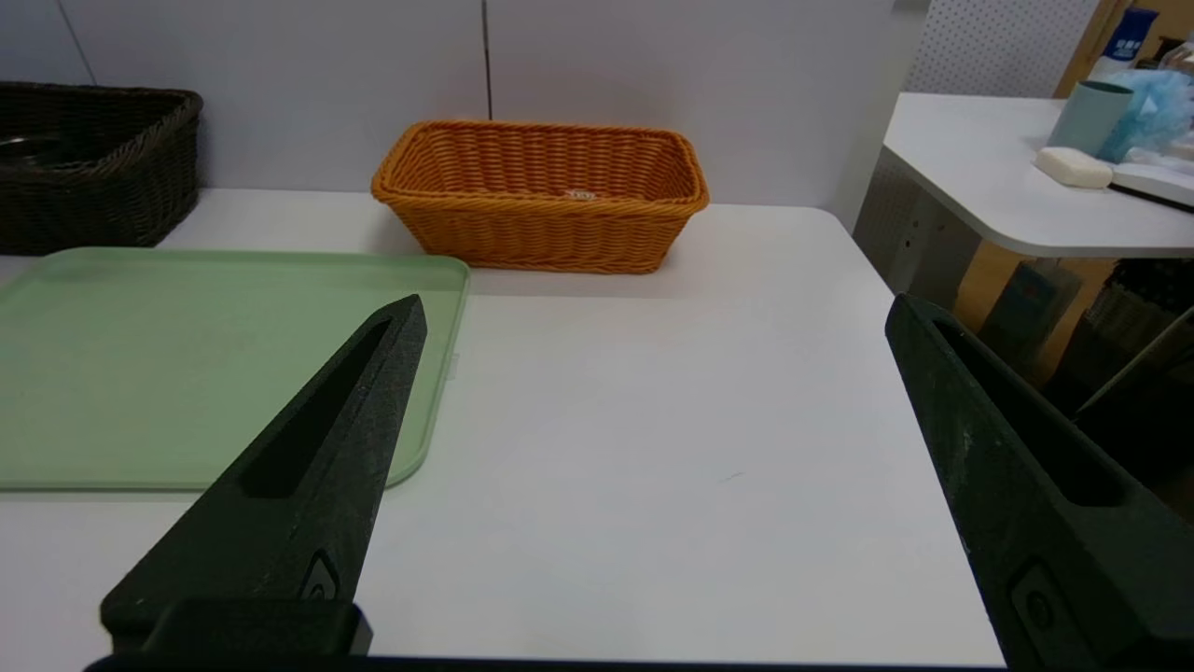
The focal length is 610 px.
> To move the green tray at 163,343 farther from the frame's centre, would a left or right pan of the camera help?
right
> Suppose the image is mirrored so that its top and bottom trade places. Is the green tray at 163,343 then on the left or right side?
left
